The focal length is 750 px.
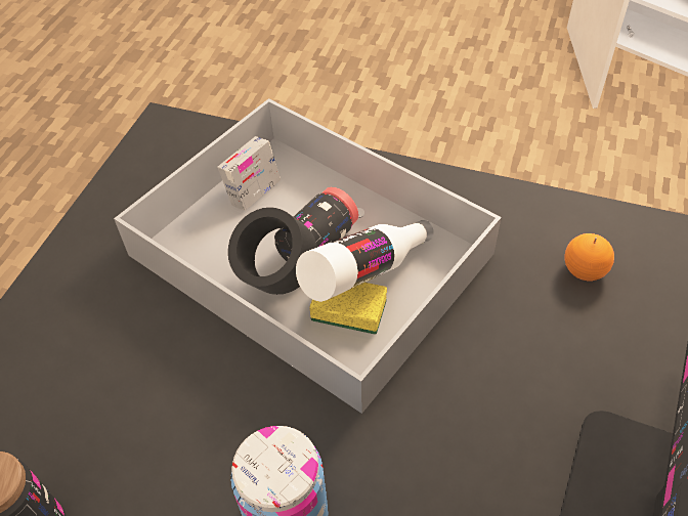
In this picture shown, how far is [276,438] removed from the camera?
71.7 cm

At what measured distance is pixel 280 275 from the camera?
0.902m

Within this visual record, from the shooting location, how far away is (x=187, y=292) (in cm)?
98.3

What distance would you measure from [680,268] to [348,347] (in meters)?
0.463

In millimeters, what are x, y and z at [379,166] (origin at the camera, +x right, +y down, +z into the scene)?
(50, -128, 1049)

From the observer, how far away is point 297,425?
0.869 m

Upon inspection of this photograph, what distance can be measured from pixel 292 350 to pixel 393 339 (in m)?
0.124

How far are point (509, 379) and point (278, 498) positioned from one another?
1.130 feet

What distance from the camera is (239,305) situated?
0.900 m

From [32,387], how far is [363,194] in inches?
19.94

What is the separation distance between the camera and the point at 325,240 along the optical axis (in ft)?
3.212

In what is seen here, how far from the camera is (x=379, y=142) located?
2.218 metres

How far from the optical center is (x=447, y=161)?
2.161 m

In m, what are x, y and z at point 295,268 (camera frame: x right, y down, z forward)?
(-0.058, 0.013, 0.904)
